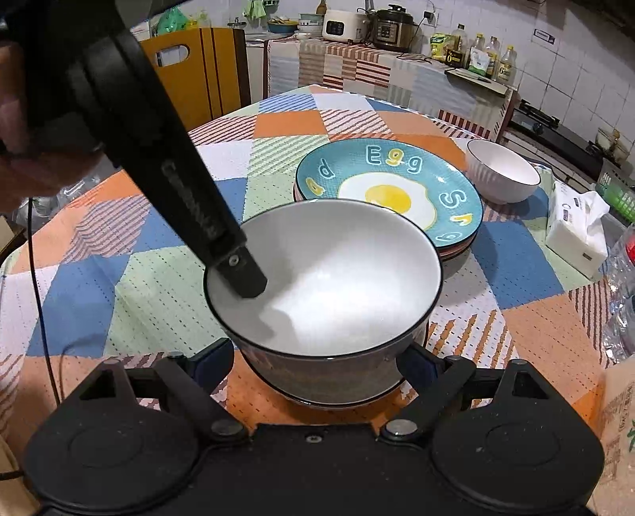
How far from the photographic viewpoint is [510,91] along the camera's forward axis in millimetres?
970

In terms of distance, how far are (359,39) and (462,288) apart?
1675mm

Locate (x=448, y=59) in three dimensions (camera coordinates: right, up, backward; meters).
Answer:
(0.713, 1.130, -1.134)

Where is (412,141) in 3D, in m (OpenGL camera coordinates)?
(0.174, 0.234, -0.463)

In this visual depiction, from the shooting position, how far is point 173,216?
9.3cm

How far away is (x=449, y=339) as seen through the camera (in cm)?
22.9

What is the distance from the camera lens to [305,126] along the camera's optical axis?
471 millimetres

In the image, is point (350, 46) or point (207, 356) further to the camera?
point (350, 46)

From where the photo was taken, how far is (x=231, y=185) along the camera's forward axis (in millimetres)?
352

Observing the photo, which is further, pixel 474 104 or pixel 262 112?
pixel 474 104

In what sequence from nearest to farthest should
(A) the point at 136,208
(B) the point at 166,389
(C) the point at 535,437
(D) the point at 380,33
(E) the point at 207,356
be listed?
(C) the point at 535,437 < (B) the point at 166,389 < (E) the point at 207,356 < (A) the point at 136,208 < (D) the point at 380,33

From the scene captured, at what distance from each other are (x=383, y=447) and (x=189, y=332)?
20.5cm

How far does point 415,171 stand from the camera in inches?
13.16

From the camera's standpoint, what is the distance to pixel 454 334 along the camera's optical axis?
23.2 centimetres

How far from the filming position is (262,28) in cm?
164.9

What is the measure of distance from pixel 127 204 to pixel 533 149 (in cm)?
143.8

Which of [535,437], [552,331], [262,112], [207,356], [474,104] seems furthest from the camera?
[474,104]

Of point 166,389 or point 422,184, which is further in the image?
point 422,184

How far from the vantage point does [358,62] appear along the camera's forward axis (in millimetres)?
1170

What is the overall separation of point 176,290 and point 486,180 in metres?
0.394

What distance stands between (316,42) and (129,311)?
166.6 cm

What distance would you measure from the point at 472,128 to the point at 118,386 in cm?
144.8

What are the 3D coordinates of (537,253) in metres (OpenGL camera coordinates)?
(0.312, 0.030, -0.326)
